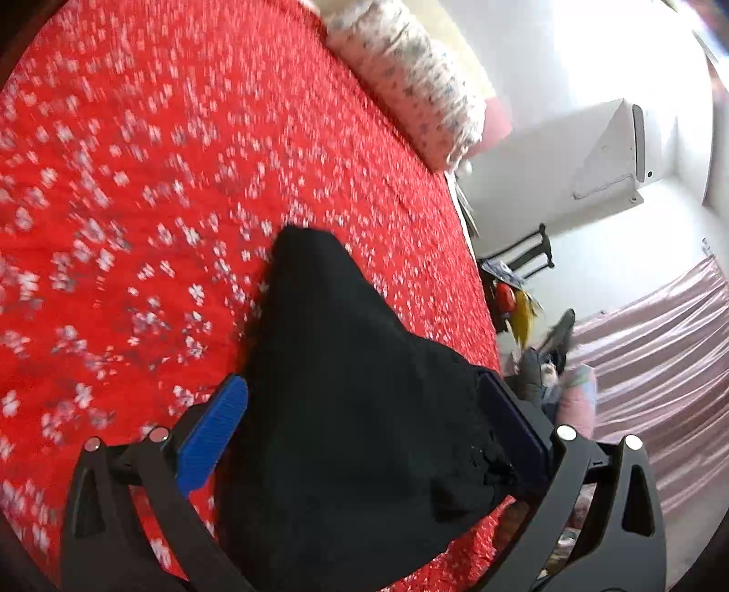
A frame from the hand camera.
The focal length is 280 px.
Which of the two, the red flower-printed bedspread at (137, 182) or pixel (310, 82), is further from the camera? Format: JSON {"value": "pixel (310, 82)"}
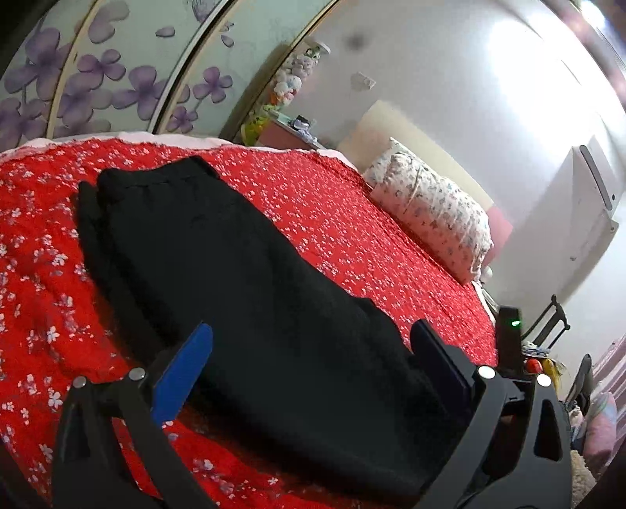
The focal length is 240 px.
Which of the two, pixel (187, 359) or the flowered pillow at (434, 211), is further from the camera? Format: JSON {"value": "flowered pillow at (434, 211)"}
